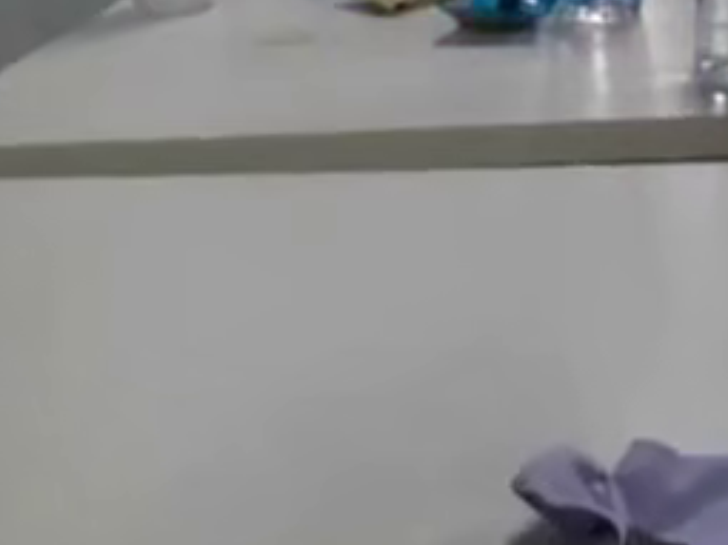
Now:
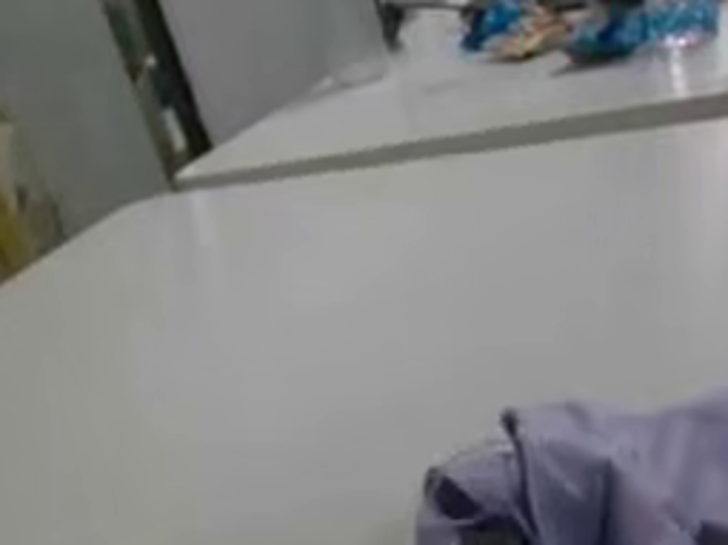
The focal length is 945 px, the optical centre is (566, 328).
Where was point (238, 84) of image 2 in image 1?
out of view
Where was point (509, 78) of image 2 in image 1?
[377, 39]
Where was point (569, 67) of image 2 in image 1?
[457, 35]
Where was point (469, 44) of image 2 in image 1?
out of view
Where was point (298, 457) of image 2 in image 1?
out of view
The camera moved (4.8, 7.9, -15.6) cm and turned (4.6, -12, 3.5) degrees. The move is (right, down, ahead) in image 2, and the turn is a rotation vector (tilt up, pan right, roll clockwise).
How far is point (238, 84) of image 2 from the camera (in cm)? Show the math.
Same point in image 1: out of view, so can't triangulate
Depth by eye ≈ 221.4 cm
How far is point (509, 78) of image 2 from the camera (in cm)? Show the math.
Same point in image 1: (377, 39)
Lens distortion: small
Corrected for the turn = (377, 39) rotated by (-4.6, 12, -3.5) degrees = (565, 131)
Parallax in x = 565 − 509 = 56 px
Pixels from centre = 565 − 566 = -1 px
Depth = (focal length × move right − pixels from centre × move ahead) / parallax = (945 × 4.8 − (-1) × (-15.6)) / 56 = (4536 − 15.6) / 56 = 4520.4 / 56 = 80.7 cm
